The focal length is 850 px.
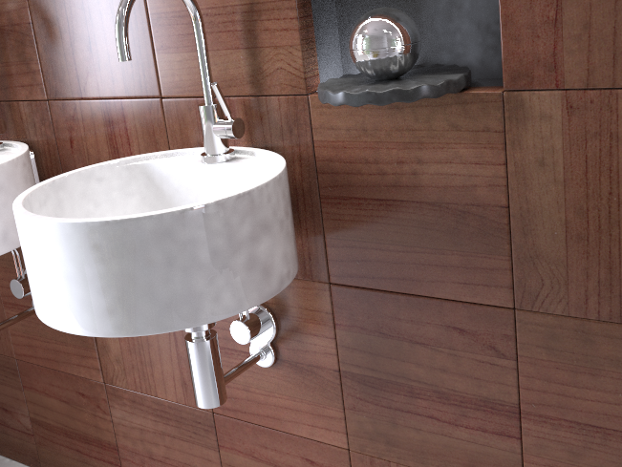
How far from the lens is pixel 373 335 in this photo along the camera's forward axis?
4.61ft

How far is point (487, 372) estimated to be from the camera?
51.4 inches

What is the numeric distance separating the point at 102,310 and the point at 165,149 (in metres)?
0.48

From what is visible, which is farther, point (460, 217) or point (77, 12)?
point (77, 12)

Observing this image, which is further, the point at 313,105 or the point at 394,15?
the point at 313,105

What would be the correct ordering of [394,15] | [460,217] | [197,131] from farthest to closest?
[197,131]
[460,217]
[394,15]

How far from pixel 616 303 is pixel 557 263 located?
0.09 metres

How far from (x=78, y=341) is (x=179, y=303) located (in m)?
0.83

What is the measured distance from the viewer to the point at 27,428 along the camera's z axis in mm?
2114

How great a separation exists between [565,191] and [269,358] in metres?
0.64

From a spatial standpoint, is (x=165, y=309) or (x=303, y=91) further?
(x=303, y=91)

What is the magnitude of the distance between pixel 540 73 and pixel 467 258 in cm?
29

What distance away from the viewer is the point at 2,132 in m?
1.71

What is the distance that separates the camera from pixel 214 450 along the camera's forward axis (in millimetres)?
1726

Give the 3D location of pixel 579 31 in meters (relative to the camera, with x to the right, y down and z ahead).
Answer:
(0.33, -0.25, 1.07)

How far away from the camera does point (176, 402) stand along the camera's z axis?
1.75 metres

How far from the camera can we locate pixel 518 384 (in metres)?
1.29

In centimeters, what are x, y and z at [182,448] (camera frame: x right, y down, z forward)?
(-27, 45, 178)

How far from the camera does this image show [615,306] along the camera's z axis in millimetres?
1159

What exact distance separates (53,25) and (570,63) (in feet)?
3.23

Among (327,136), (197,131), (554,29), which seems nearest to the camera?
(554,29)

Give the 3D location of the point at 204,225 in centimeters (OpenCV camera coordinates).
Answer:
(-14, -1, 111)

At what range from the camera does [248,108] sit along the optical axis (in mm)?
1394
